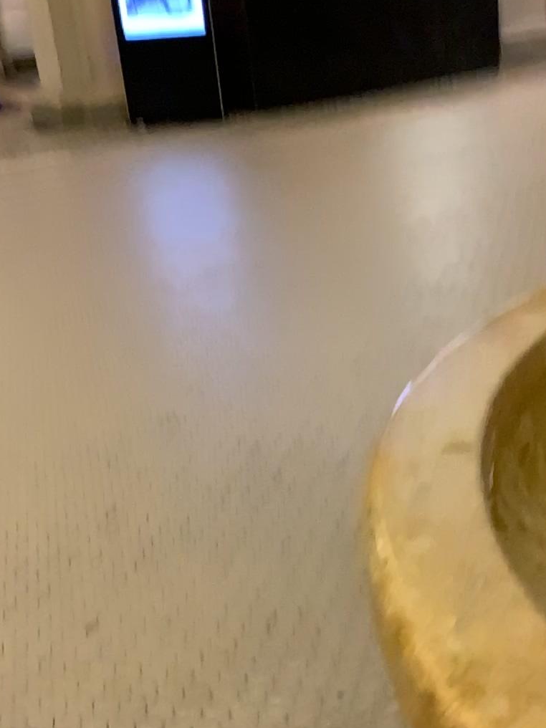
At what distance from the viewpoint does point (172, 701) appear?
2.18 m

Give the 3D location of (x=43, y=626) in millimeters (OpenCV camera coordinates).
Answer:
(-497, 567, 2473)

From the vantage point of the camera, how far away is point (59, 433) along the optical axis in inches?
136

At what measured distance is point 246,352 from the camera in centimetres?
383

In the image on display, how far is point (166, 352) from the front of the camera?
3908 mm

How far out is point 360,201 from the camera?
502cm

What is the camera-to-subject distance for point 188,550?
269cm

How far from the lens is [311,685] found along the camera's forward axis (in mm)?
2176

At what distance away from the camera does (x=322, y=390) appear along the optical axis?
349 cm

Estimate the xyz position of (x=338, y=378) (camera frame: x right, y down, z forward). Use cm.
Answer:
(20, 5, 355)

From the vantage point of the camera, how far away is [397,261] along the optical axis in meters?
4.40

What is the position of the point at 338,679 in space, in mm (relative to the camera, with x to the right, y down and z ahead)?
(127, 613, 2183)
